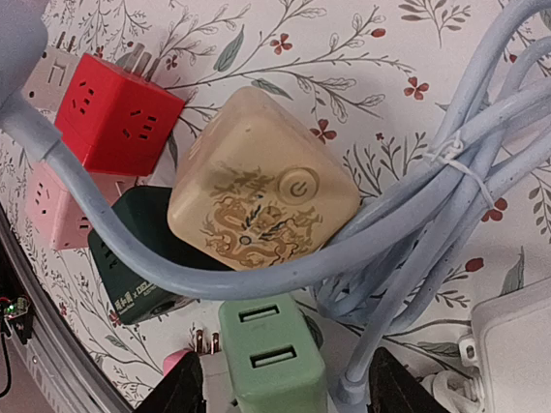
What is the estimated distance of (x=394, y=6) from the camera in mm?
152

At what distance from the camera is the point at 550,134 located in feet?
0.261

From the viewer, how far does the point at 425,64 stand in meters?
0.146

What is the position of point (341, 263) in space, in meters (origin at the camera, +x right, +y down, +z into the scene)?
(0.017, 0.015, 0.082)

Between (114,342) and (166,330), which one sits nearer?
(166,330)

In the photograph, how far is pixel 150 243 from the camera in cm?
14.5

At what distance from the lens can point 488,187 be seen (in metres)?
0.095

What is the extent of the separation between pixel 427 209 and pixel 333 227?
0.128 feet

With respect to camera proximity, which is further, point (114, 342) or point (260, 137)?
point (114, 342)

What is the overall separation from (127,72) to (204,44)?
0.056m

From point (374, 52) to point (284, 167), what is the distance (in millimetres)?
99

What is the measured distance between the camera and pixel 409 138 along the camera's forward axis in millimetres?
151

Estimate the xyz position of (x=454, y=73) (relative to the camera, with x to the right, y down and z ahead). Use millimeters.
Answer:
(90, -67, 140)

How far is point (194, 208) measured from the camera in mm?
111

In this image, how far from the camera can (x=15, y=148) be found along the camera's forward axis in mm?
338

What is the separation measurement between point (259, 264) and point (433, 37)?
0.470 feet

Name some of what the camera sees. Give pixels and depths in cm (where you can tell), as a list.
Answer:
- white socket block (219, 388)
- green USB plug (270, 363): 8.5 cm
- beige cube (260, 203): 11.3 cm
